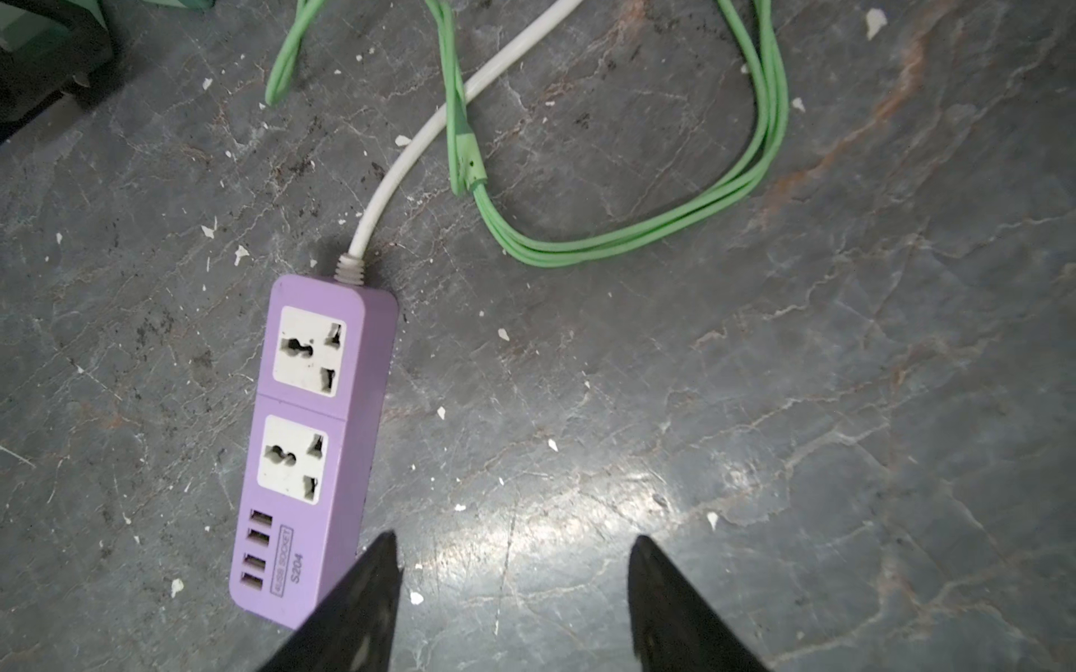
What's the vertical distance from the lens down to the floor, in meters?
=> The camera is at 0.183 m.
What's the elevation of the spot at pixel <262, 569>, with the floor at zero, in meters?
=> Its height is 0.030 m.
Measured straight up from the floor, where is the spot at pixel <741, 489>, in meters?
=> It's 0.000 m up.
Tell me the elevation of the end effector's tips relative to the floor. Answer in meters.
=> The drop is 0.093 m.
